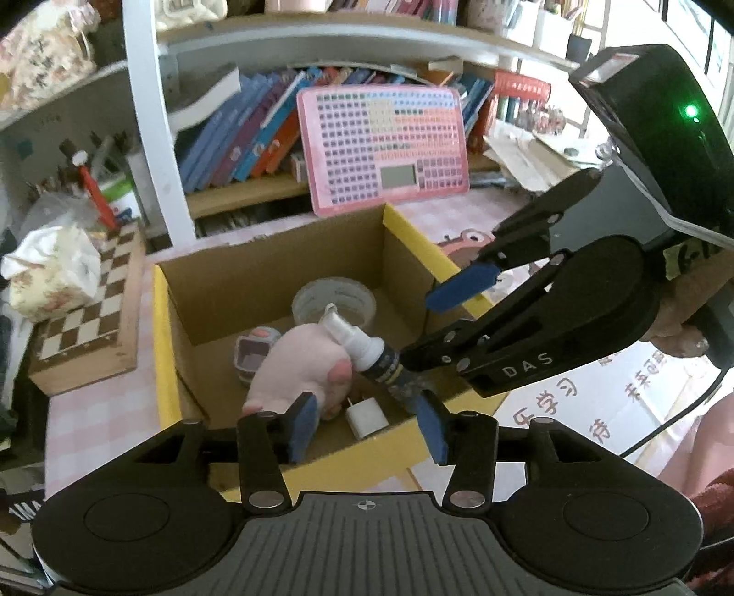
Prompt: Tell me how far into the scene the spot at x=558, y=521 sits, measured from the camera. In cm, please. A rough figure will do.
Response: Around 5 cm

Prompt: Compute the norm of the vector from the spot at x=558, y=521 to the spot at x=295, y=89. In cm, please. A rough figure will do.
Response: Around 60 cm

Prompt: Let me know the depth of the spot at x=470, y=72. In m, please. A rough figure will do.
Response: Around 0.66 m

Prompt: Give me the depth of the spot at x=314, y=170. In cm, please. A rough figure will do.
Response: Around 50 cm

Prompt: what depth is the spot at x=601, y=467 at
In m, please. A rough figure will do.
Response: Around 0.06 m

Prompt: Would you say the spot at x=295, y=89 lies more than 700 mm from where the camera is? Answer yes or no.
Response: No

